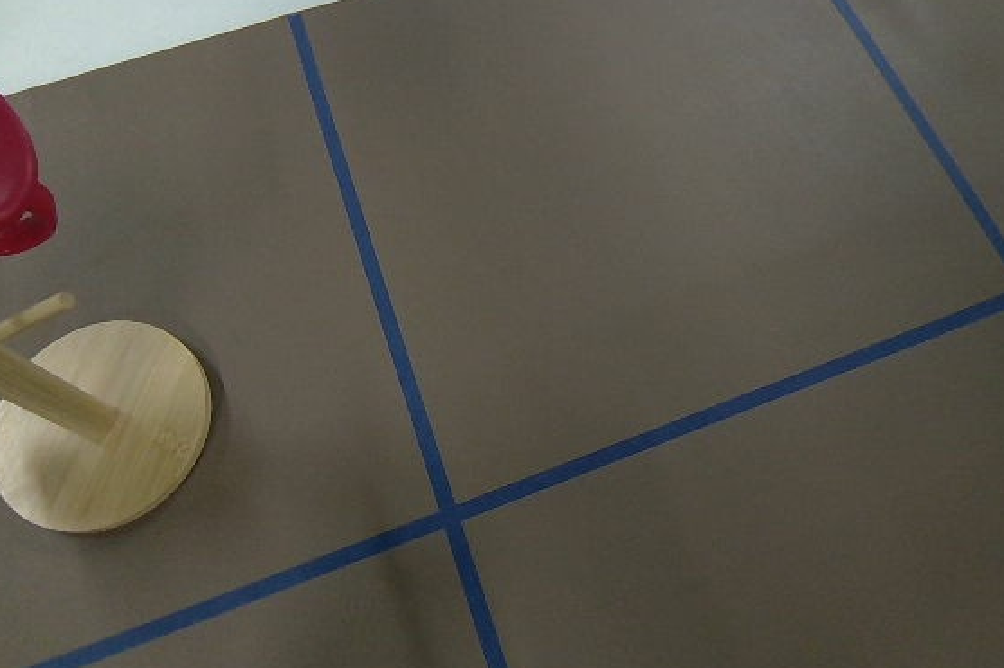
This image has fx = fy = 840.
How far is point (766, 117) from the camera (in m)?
0.61
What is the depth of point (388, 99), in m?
0.61
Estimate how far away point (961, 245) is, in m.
0.56
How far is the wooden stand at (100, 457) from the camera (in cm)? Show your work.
Real size: about 12.5 cm
Opposite edges: (100, 324), (100, 530)
Apparent size = 530 - 324 = 206 px
Depth = focal length * real size / apparent size = 840 * 12.5 / 206 = 51.0 cm
